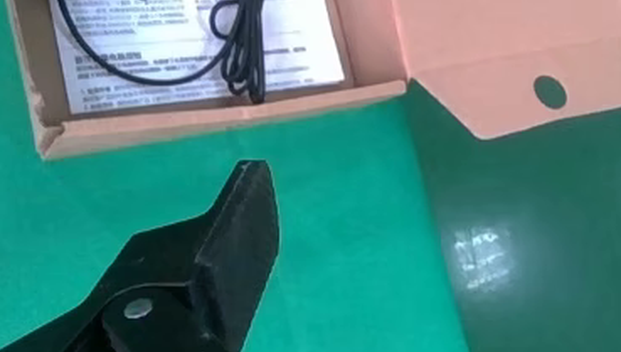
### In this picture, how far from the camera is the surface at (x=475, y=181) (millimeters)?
484 mm

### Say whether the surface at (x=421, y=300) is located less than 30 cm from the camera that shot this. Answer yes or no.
no

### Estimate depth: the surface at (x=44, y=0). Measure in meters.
0.381 m

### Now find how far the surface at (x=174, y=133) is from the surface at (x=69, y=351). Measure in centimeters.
28.1 cm

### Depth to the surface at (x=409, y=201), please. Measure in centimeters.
45.7 cm

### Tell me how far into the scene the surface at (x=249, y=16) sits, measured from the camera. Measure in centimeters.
42.0 cm

